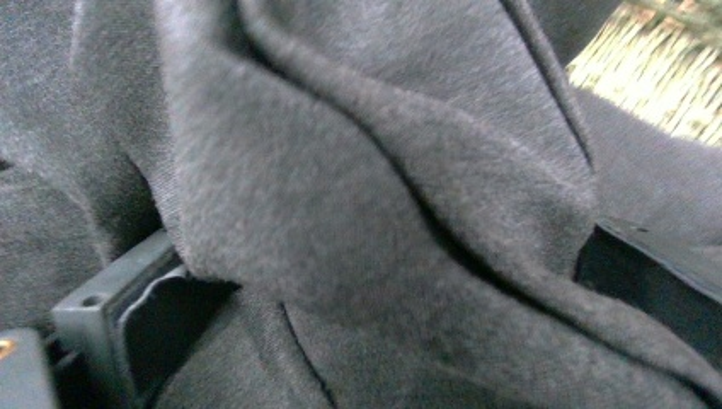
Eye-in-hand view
[request] I'm wondering how far the dark garment at pixel x=358, y=196 is from point x=532, y=295.
[reply] 3.5 centimetres
[request] How far off is point x=116, y=249 from point x=188, y=297?
[reply] 2.5 centimetres
[request] Under 13 centimetres from the camera, the dark garment at pixel x=358, y=196?
[reply] Yes
[request] what is distance between point x=232, y=159 and point x=36, y=120
[reply] 5.4 centimetres
[request] What distance separates point x=666, y=261 from point x=235, y=339?
[reply] 8.8 centimetres
[request] How much distance separates the camera from point x=232, y=159?
[reply] 6.2 centimetres
[request] Looking at this photo, what's the depth of point x=36, y=120?
[reply] 8.0 centimetres
[request] How far away does point x=235, y=339 sit from the point where this was shot?
[reply] 7.3 centimetres
